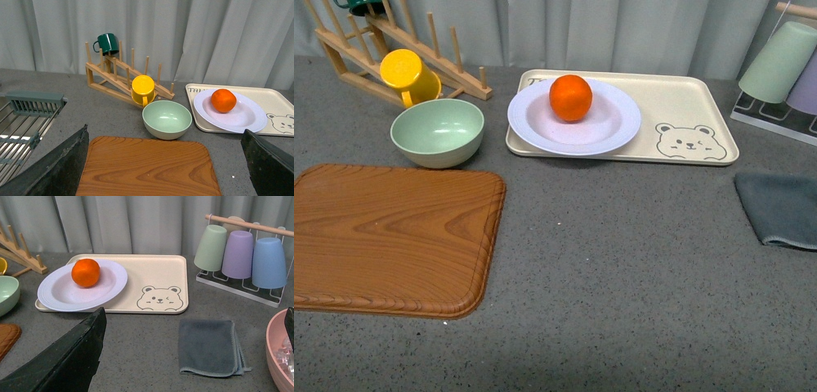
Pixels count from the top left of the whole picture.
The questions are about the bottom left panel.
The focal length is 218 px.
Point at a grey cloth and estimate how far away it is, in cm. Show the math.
Pixel: (208, 345)
Edge pixels: (178, 348), (240, 348)
Size in pixels = 240 − 178 = 62 px
Physical size ≈ 12.4 cm
Distance from the camera = focal length × physical size / size in pixels = 218 × 12.4 / 62 = 43.6 cm
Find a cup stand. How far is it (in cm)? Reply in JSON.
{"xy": [236, 288], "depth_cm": 60.3}
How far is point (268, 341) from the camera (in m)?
0.334
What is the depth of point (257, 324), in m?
0.498
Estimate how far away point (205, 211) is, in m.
0.704
